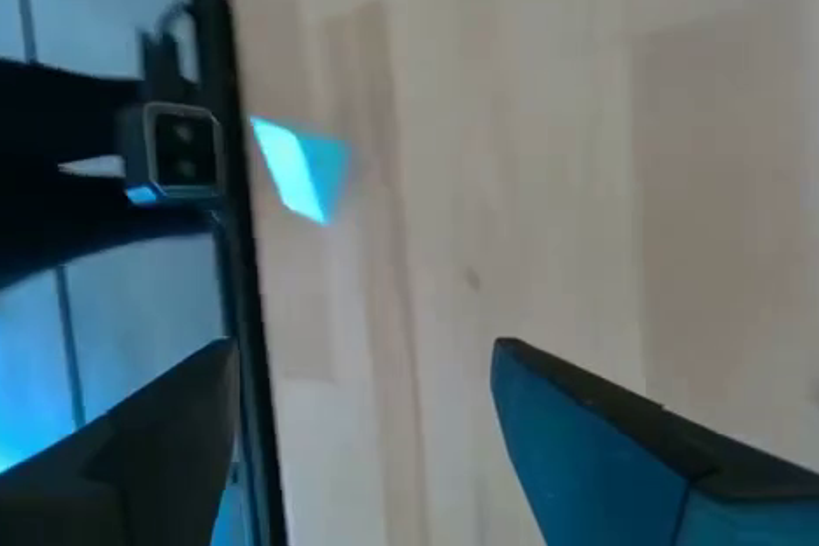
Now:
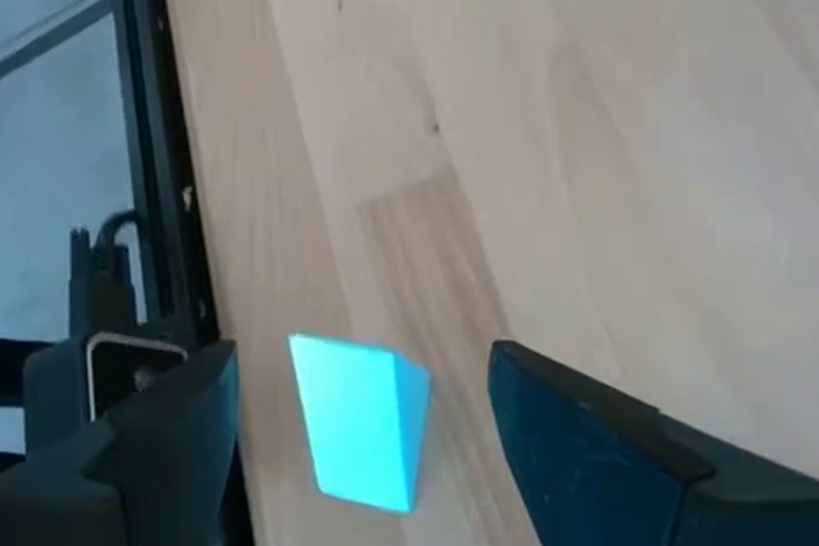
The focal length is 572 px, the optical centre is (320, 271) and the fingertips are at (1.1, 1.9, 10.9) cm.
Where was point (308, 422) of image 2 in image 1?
[273, 174]
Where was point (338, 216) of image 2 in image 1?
[312, 27]
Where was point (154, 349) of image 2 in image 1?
[195, 117]
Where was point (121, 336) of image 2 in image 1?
[174, 106]
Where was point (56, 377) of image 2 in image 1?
[136, 131]
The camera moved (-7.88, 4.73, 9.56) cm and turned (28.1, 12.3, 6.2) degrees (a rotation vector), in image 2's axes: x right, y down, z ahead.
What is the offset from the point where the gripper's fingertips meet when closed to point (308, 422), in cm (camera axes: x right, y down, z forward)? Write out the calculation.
In image 1: (273, 174)
Lens distortion: small
Without the rotation = (273, 174) rotated by (-28.1, -12.3, -6.2) degrees = (143, 479)
Parallax in x = 143 - 308 = -165 px
Pixels from centre = 143 - 320 = -177 px
Depth = (focal length × move right - pixels from centre × move ahead) / parallax = (572 × (-7.88) - (-177) × 9.56) / (-165) = (-4507.36 - (-1692.12)) / (-165) = -2815.24 / (-165) = 17.1 cm
Right of the camera = (x - centre x) × depth / focal length = (308 - 320) × 17.1 / 572 = -0.4 cm
Down from the camera = (y - centre y) × depth / focal length = (422 - 271) × 17.1 / 572 = 4.5 cm
From the fingertips = (right, down, depth) - fingertips = (-0.4, 4.5, 17.1) - (1.1, 1.9, 10.9) = (-1.5, 2.6, 6.2) cm
If I closed now, would that point be between the fingertips? no
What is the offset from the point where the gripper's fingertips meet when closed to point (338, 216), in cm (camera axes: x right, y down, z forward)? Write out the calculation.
In image 1: (312, 27)
Lens distortion: small
Without the rotation = (312, 27) rotated by (-28.1, -12.3, -6.2) degrees = (180, 328)
Parallax in x = 180 - 338 = -158 px
Pixels from centre = 180 - 320 = -140 px
Depth = (focal length × move right - pixels from centre × move ahead) / parallax = (572 × (-7.88) - (-140) × 9.56) / (-158) = (-4507.36 - (-1338.4)) / (-158) = -3168.96 / (-158) = 20.1 cm
Right of the camera = (x - centre x) × depth / focal length = (338 - 320) × 20.1 / 572 = 0.6 cm
Down from the camera = (y - centre y) × depth / focal length = (216 - 271) × 20.1 / 572 = -1.9 cm
From the fingertips = (right, down, depth) - fingertips = (0.6, -1.9, 20.1) - (1.1, 1.9, 10.9) = (-0.5, -3.8, 9.2) cm
If I closed now, would that point be between the fingertips? no
